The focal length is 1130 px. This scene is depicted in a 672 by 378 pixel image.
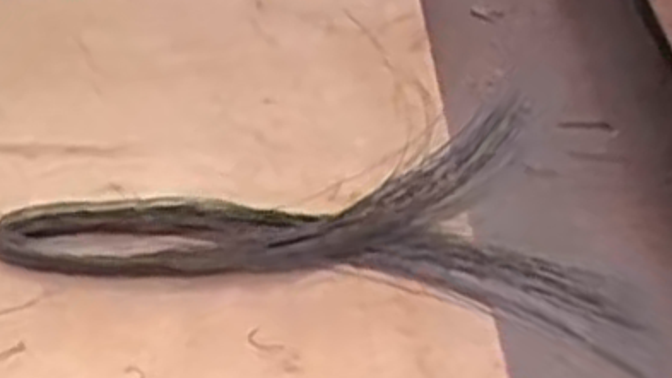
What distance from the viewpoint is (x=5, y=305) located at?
755mm

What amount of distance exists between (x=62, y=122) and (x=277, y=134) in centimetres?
17.4

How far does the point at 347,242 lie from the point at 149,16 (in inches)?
12.61

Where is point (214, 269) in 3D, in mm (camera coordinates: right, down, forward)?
(-84, 56, 779)

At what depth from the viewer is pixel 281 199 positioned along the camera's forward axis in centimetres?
86.0

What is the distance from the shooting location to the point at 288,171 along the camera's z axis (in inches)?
34.99

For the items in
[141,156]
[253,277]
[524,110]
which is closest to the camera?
[253,277]

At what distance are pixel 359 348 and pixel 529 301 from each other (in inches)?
4.97

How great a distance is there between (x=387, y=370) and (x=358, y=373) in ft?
0.068

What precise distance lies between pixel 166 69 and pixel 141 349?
0.289 m

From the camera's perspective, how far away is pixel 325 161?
0.896 m

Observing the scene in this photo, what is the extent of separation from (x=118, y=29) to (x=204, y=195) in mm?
205

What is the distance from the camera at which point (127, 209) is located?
80.9 cm

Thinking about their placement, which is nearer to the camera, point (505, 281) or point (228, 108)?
point (505, 281)

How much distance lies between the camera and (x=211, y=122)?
91.0 centimetres

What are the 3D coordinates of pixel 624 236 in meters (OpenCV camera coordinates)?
(0.367, 0.062, 1.497)

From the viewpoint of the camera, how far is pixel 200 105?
919mm

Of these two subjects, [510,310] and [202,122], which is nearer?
[510,310]

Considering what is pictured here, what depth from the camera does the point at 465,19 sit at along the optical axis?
1781 mm

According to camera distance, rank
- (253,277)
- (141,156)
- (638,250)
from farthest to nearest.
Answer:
(638,250), (141,156), (253,277)

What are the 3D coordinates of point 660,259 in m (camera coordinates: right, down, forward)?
(0.406, 0.089, 1.479)

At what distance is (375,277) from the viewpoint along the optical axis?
80.5 cm

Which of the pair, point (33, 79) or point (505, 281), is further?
point (33, 79)
